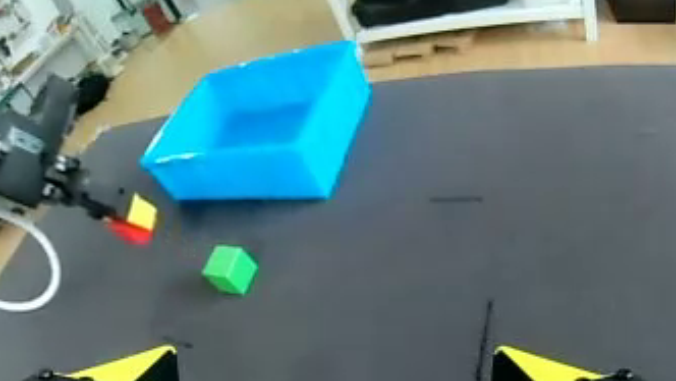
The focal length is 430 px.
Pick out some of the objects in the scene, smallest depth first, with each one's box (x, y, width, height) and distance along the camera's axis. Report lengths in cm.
- green cube: [202, 244, 55, 51]; 35.4 cm
- blue plastic bin: [140, 41, 231, 161]; 51.5 cm
- black bag: [75, 71, 35, 43]; 341.1 cm
- white desk: [0, 24, 102, 88]; 365.2 cm

